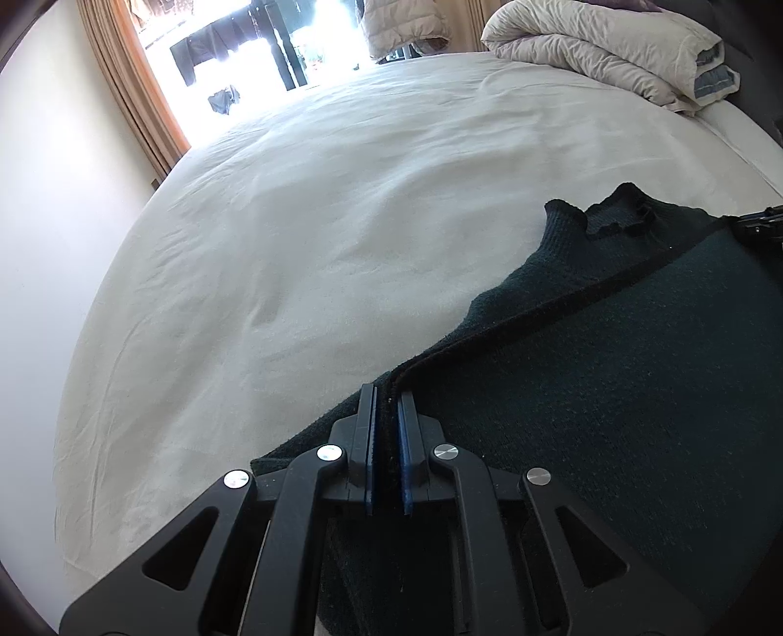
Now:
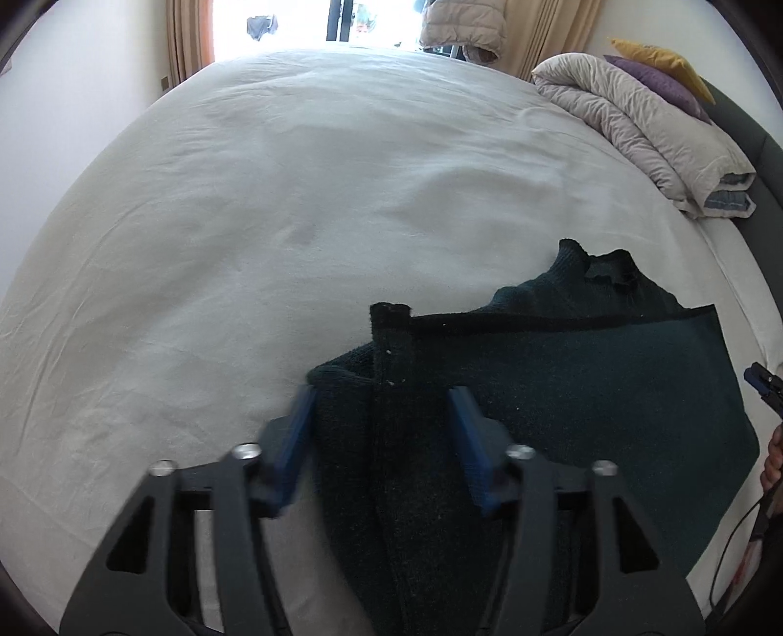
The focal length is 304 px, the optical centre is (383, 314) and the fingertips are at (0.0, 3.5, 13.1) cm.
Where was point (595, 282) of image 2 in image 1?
[601, 235]
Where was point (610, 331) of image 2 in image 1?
[633, 291]
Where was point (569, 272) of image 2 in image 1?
[563, 240]
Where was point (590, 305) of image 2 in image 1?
[600, 267]
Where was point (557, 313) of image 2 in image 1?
[558, 294]
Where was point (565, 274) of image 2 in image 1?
[559, 243]
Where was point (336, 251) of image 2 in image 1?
[298, 317]
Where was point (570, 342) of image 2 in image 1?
[572, 329]
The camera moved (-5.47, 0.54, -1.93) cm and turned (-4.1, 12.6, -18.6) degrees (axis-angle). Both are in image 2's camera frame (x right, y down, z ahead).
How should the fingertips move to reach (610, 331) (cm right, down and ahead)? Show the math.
Same point in image 1: (633, 291)
Lens distortion: too large to triangulate
Depth by eye ~ 16.9 cm
Right of the camera ~ 16.0 cm
Down from the camera ~ 1.2 cm
Offset = (right, down, depth) - fingertips = (16.0, 1.2, 16.9) - (0.0, 3.5, 13.1) = (16.0, -2.3, 3.8) cm
Between the fingers? no
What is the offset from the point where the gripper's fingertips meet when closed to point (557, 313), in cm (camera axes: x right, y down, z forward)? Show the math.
Same point in image 1: (558, 294)
Lens distortion: too large to triangulate
Depth by eye ~ 16.9 cm
Right of the camera ~ 11.0 cm
Down from the camera ~ -0.1 cm
Offset = (right, down, depth) - fingertips = (11.0, -0.1, 16.9) - (0.0, 3.5, 13.1) = (11.0, -3.6, 3.8) cm
Between the fingers? no
